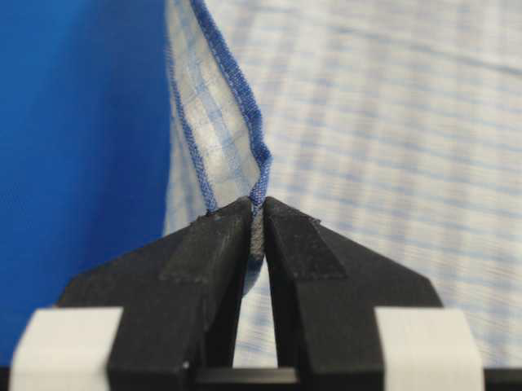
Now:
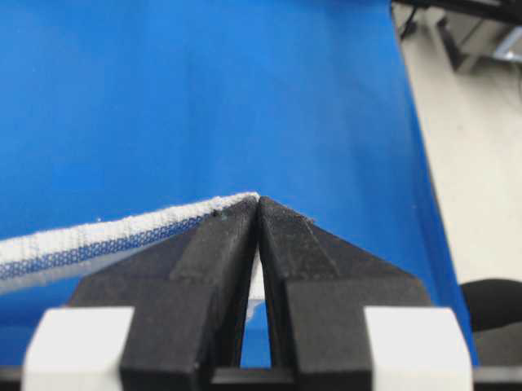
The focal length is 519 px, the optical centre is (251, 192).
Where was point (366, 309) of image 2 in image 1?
on the gripper
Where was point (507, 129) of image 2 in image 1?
out of view
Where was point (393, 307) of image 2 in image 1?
on the gripper
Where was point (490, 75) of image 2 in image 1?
out of view
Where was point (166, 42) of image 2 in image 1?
out of view
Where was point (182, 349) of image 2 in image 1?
on the gripper
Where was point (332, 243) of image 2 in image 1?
on the gripper
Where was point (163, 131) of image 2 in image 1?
out of view
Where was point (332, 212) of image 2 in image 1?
out of view
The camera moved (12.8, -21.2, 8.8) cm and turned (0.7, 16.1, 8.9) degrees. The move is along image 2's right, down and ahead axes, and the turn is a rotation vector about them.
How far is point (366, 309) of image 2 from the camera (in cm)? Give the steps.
In image 1: it moves with the camera, so can't triangulate
Depth by eye ≈ 7.8 cm
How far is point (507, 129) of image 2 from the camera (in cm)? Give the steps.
In image 1: out of view, so can't triangulate
Depth by eye ≈ 159.3 cm
